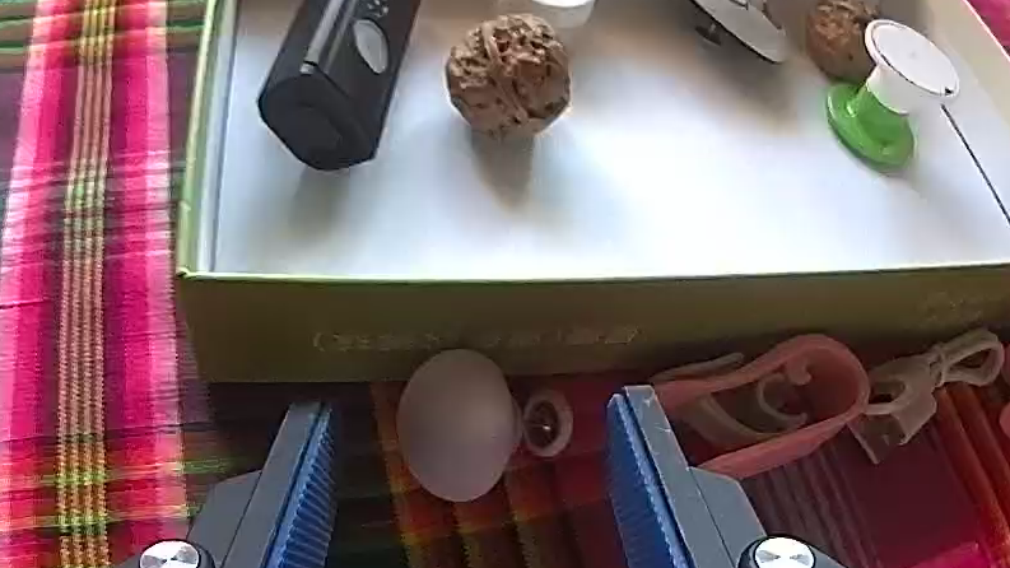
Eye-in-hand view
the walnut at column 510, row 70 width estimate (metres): 0.028
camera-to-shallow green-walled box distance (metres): 0.189
